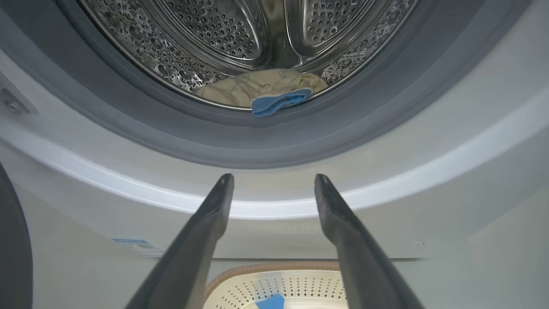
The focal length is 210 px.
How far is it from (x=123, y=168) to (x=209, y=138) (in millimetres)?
111

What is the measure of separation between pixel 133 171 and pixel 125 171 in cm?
1.0

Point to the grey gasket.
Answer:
[171,133]

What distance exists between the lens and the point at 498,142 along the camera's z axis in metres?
0.161

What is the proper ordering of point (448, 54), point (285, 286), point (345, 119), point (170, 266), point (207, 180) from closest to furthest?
point (170, 266)
point (448, 54)
point (345, 119)
point (207, 180)
point (285, 286)

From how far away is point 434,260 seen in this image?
408mm

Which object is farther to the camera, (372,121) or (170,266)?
(372,121)

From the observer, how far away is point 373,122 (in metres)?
0.167

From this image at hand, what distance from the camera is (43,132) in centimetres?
19.0

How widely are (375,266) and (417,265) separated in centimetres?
47.2

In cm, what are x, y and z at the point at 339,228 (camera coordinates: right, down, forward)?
(2.5, 3.0, 7.8)

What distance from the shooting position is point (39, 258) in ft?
1.582

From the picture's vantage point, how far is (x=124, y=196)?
243 millimetres

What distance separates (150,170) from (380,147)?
241 millimetres

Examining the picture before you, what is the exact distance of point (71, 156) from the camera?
0.693 ft

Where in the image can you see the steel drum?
(240,29)

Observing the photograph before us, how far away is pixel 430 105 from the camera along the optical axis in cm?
15.6

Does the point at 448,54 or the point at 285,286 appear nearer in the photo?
the point at 448,54

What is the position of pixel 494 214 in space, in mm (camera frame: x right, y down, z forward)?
(278, 83, 249)
